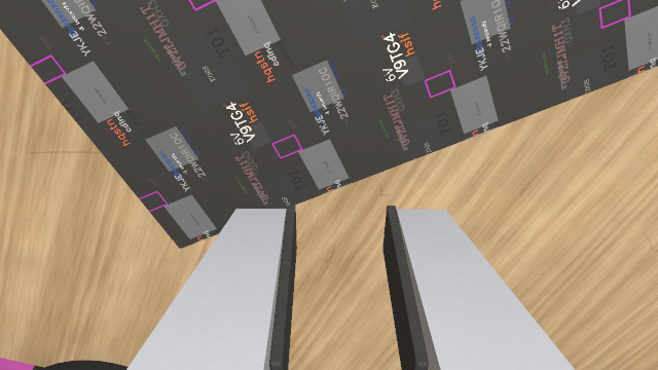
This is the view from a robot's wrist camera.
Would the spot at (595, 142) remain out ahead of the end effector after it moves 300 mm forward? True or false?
False
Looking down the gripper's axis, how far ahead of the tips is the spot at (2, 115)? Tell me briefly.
111 mm from the fingertips.
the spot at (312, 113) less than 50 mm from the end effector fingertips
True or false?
False
